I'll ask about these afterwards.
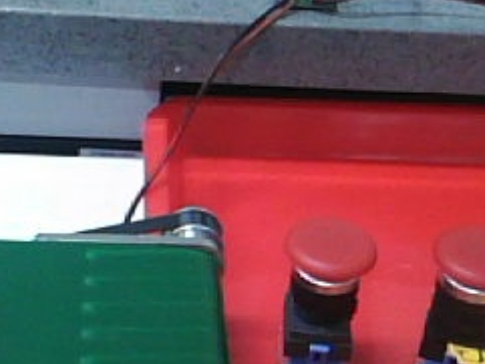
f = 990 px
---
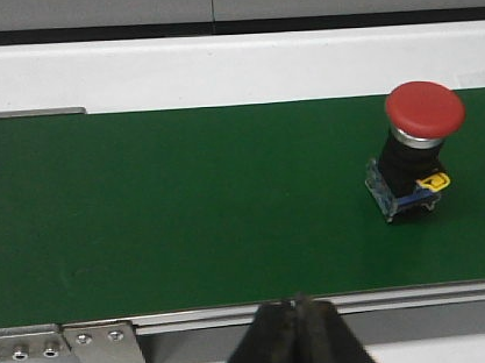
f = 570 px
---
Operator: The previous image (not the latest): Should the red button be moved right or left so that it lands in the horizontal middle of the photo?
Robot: Left.
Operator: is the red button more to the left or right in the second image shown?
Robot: Right.
